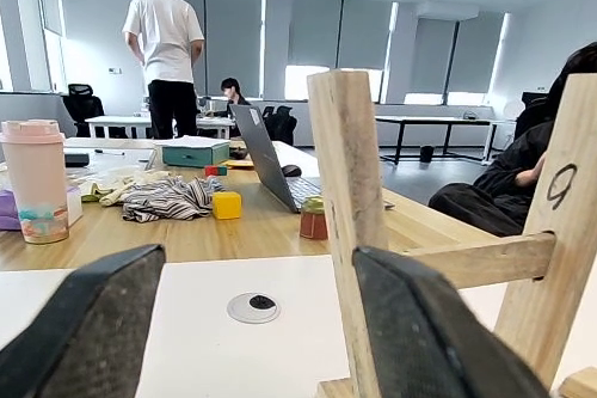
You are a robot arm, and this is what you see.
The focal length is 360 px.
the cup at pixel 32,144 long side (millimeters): 166
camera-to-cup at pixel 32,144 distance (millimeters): 479
